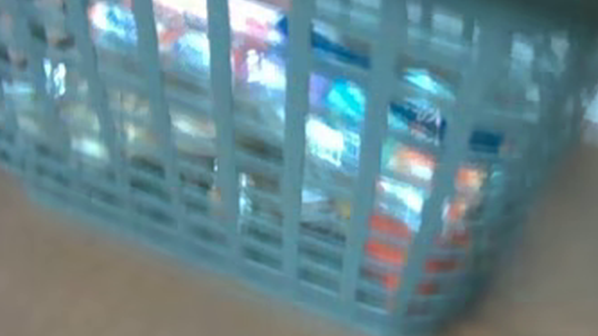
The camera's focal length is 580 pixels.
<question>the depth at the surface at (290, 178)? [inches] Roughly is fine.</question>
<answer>11</answer>
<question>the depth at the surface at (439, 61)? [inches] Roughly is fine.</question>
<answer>8</answer>
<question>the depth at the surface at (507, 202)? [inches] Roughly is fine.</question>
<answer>10</answer>
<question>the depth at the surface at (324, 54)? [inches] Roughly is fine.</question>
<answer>9</answer>
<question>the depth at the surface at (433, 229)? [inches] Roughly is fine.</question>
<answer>11</answer>
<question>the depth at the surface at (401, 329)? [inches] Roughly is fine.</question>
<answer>14</answer>
